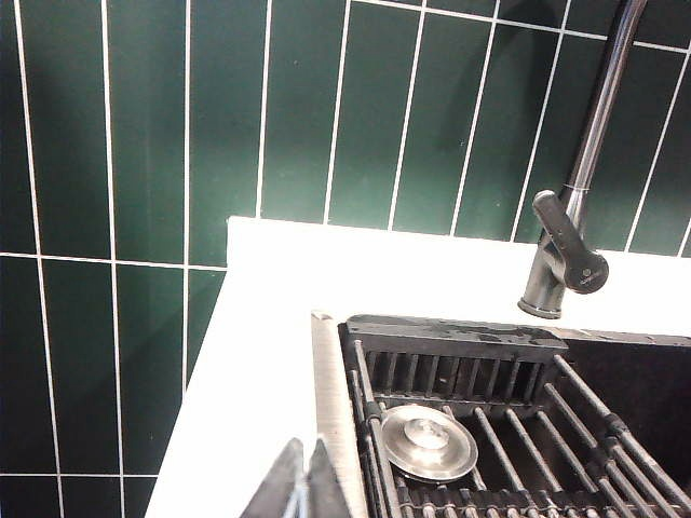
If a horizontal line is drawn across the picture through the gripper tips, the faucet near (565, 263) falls above it.
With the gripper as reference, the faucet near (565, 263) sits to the right.
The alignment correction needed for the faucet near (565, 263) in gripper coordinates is 8 in right and 6 in down.
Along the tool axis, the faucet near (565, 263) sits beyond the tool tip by 13 in.
